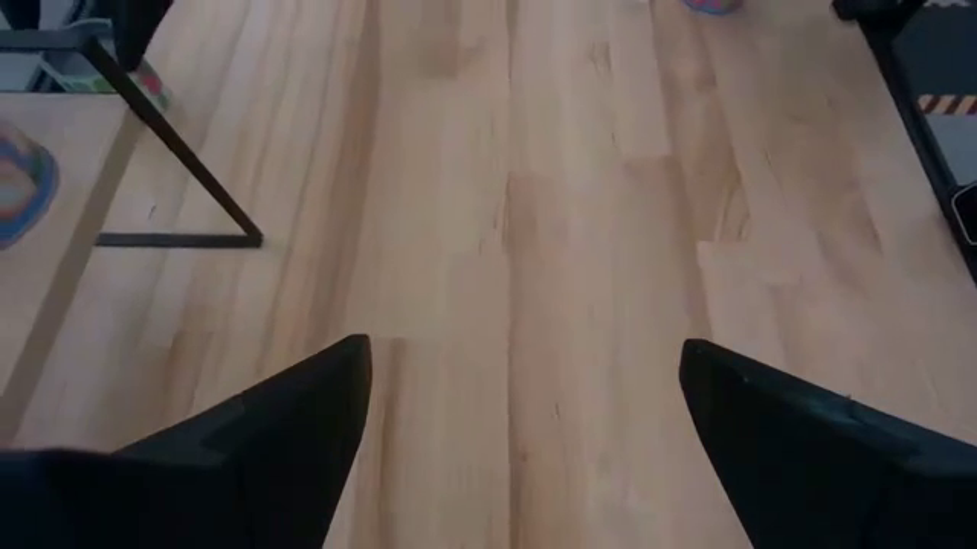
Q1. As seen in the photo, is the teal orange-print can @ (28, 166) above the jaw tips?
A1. Yes.

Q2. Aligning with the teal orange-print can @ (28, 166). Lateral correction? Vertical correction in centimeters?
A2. Left 19.8cm and up 3.1cm.

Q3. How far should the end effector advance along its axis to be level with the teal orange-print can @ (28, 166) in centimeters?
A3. Roughly 10.4cm.

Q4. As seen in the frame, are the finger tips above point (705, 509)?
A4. Yes.

